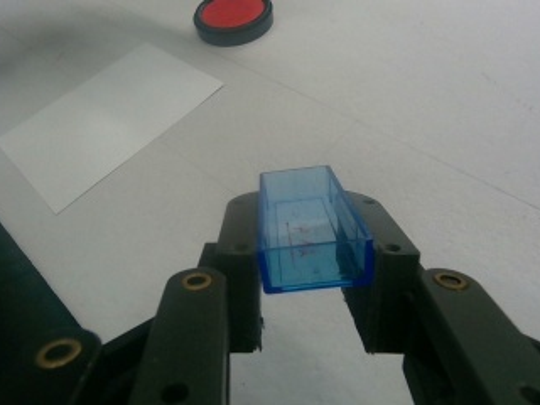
Tell me by how much pixel [134, 31] is farther from the camera than pixel [284, 164]. Tell me briefly.
Answer:
Something like 10.6 cm.
If you stretched a string from pixel [134, 31] straight to pixel [88, 301], how long would it be? Tell me briefly.
Answer:
Somewhere around 25.5 cm.
Along the viewing direction, how far away is pixel [88, 301]? Tell me briefly.
Answer:
19.6 cm or so.
